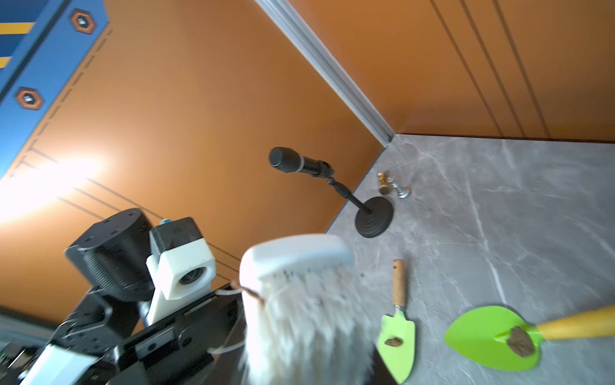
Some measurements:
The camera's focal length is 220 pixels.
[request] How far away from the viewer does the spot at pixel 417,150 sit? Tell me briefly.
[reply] Approximately 0.605 meters.
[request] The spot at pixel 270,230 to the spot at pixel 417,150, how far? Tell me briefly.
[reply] I'd say 0.505 meters.
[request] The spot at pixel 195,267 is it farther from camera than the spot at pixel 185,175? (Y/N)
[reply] N
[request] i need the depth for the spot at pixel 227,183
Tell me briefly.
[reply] 0.648 meters from the camera.
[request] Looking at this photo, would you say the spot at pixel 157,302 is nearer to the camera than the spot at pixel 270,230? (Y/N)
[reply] Y
